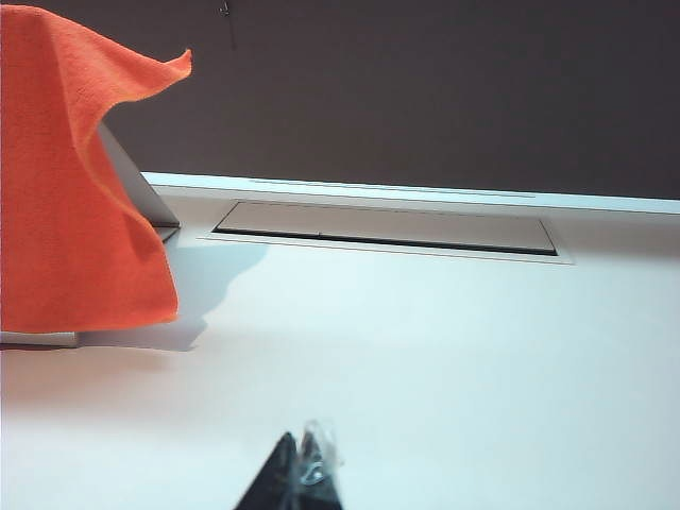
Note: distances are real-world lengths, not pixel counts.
distance between pixel 308,422 and pixel 463,378 ... 11.3 cm
pixel 276,390-pixel 422,259 closer to camera ... Pixel 276,390
pixel 184,194 vs pixel 308,422 farther ... Pixel 184,194
sensor-to-pixel 400,374 distance ... 34.1 cm
pixel 463,378 z-depth ... 33.8 cm
pixel 123,308 depth from viewpoint ... 34.9 cm
point-to-point distance pixel 400,374–pixel 123,308 ... 20.3 cm
